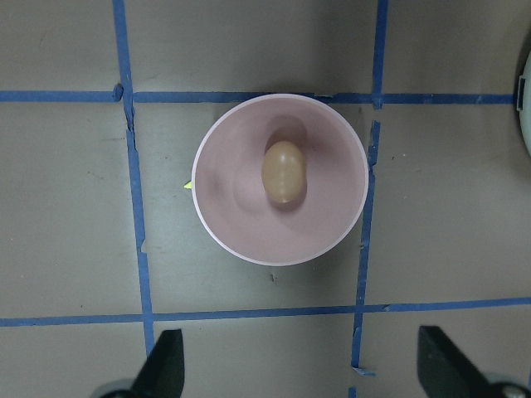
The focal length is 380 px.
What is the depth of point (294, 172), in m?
0.35
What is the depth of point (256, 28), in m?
0.35
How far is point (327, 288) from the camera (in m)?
0.44
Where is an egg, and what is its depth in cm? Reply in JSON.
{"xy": [284, 162], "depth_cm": 35.2}
